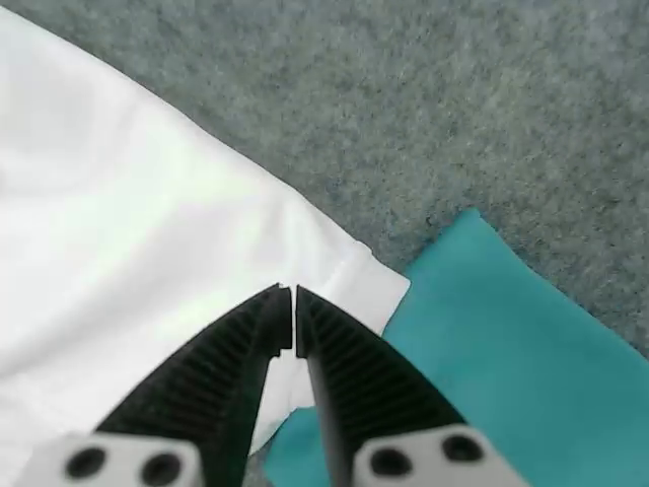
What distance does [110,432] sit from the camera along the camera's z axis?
0.261 feet

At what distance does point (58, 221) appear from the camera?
168 mm

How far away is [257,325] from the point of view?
0.11m

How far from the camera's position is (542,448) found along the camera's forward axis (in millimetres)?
204

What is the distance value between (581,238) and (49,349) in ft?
0.72

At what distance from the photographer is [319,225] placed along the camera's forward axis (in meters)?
0.18

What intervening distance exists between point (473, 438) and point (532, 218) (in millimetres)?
132

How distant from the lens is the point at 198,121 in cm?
16.4

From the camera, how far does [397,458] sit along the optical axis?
0.08 meters

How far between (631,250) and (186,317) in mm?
188

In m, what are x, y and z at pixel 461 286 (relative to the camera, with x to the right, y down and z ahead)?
(0.055, 0.019, 0.179)

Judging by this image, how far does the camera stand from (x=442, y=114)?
0.17 metres

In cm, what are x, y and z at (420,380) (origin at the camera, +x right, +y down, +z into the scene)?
(2.0, 2.9, 9.4)

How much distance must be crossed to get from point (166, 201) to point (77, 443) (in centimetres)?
10.8

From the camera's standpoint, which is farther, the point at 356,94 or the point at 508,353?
the point at 508,353

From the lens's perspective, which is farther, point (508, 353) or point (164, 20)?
point (508, 353)

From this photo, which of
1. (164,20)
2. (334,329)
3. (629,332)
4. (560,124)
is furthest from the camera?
(629,332)
